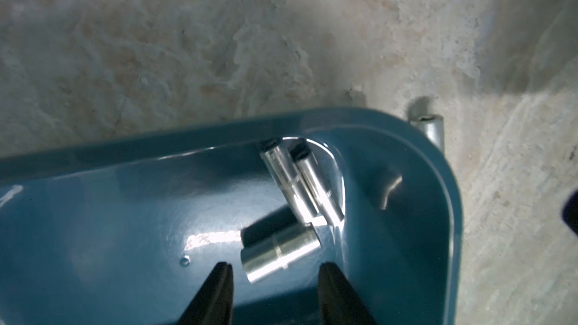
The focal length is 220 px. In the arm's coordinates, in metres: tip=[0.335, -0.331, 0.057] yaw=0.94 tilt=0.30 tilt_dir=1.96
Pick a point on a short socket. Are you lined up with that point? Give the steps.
Short socket: pixel (280, 250)
Going straight down, the gripper lands at: (265, 218)
Offset right in the picture ≈ 0.007 m
Offset up in the picture ≈ -0.013 m
Picture right, in the arm's axes = (cos(yaw), sin(yaw)) = (cos(0.94), sin(0.94)) = (0.590, 0.808)
Picture up, in the arm's axes = (-sin(yaw), cos(yaw)) = (-0.808, 0.590)
Move = offset right × picture right + offset up × picture up = 0.007 × (0.590, 0.808) + (-0.013) × (-0.808, 0.590) = (0.015, -0.002) m
New position = tip + move = (0.335, -0.331) + (0.015, -0.002) = (0.350, -0.333) m
Length of the move = √(0.015² + (-0.002)²) = 0.015 m
Lined up (within 0.02 m)? 0.015 < 0.02, so yes
